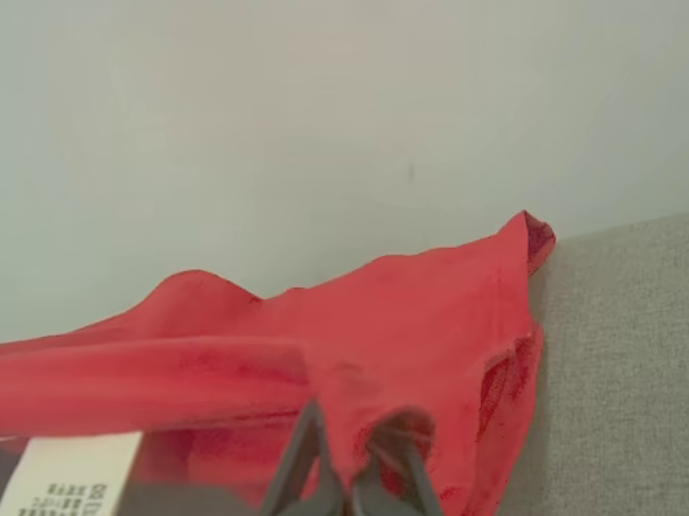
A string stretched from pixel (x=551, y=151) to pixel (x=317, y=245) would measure 209 millimeters.
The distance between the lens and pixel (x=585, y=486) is 201 millimeters.
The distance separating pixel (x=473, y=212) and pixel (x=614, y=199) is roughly 103 millimeters.
